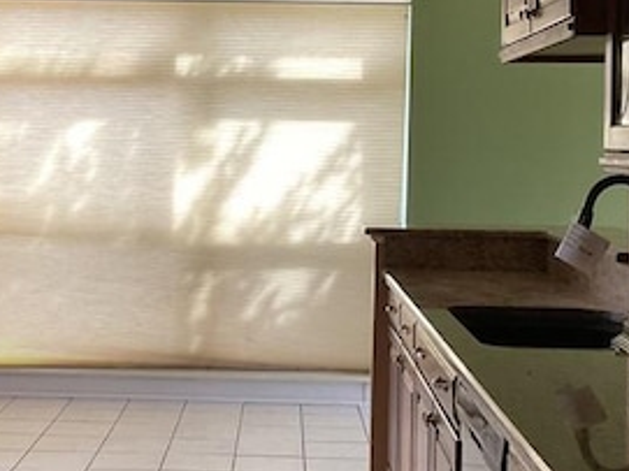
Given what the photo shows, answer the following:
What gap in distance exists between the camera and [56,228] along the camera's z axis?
240 inches

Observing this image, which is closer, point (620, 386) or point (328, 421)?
point (620, 386)

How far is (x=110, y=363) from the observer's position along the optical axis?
20.1 feet

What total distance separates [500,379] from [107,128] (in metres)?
4.14

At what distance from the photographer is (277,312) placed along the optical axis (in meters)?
6.14

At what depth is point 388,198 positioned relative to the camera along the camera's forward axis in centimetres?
614

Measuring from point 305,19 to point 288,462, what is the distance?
2.39 metres

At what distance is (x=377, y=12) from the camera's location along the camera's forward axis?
6041mm

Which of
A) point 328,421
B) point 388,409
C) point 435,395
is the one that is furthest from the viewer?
point 328,421

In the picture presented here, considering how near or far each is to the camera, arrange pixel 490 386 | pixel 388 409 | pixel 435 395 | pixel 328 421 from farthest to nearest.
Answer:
pixel 328 421 → pixel 388 409 → pixel 435 395 → pixel 490 386

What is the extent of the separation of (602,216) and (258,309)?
188 centimetres

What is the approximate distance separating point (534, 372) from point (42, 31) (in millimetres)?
4323

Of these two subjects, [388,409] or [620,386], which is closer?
[620,386]

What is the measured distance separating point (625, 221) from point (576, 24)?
11.3 feet

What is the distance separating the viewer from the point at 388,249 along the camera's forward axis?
4.37 metres

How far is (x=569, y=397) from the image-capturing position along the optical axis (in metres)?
2.16

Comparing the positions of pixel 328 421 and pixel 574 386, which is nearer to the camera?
pixel 574 386

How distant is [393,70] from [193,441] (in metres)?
2.22

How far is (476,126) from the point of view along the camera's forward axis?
6.11 meters

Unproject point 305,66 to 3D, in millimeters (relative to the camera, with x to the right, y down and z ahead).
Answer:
(-51, -904, 6066)

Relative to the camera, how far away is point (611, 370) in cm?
246

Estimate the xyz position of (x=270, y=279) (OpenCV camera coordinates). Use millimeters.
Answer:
(-239, 234, 6125)

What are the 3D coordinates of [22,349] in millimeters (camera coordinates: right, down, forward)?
(-1579, 613, 6118)
